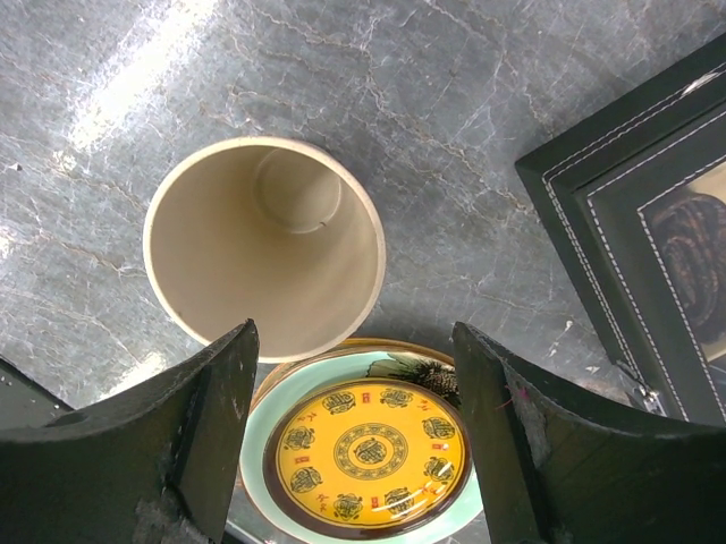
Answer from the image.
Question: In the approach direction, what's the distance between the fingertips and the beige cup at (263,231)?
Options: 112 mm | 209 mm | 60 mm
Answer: 112 mm

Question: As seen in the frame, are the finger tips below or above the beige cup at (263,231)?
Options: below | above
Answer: below

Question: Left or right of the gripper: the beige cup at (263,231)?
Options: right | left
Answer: left

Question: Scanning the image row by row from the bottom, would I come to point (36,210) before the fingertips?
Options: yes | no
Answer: no

